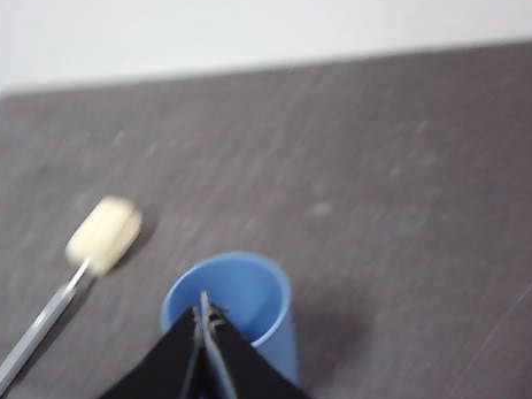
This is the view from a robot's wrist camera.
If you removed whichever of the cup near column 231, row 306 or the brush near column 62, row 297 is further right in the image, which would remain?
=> the brush
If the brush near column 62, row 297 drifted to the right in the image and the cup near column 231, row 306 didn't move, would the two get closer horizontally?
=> yes
